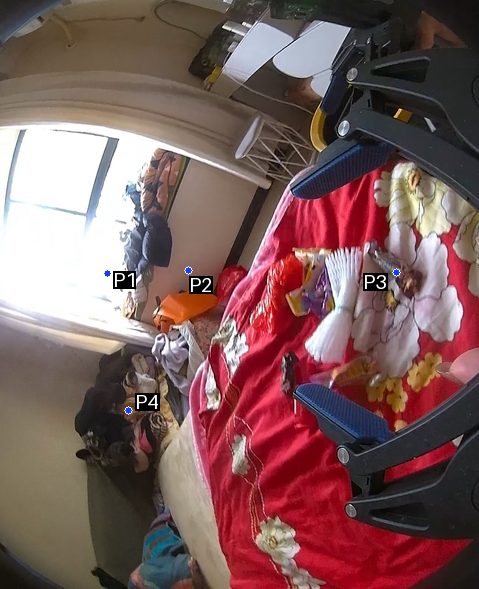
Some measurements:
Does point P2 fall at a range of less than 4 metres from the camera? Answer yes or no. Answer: Yes.
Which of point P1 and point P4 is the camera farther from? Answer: Point P1.
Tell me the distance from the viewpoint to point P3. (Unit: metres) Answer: 0.21 metres.
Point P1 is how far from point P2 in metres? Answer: 1.07 metres.
